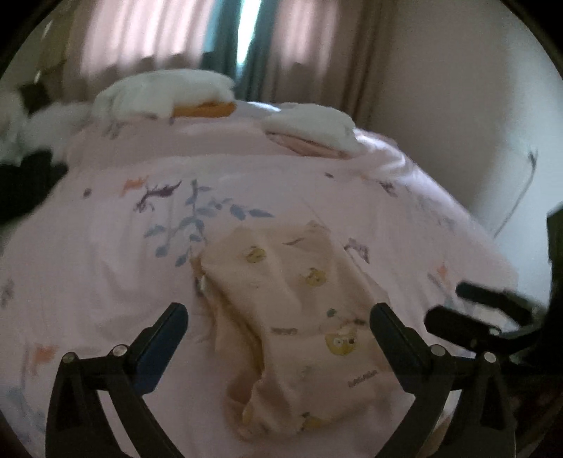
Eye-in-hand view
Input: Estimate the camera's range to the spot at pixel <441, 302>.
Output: about 24.6 centimetres
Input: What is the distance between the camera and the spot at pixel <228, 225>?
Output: about 30.1 centimetres
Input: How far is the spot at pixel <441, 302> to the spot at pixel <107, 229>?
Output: about 50.7 centimetres
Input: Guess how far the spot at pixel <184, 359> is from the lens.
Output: about 15.0 centimetres
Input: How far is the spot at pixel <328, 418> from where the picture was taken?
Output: about 12.3 centimetres
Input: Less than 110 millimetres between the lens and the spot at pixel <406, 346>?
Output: yes
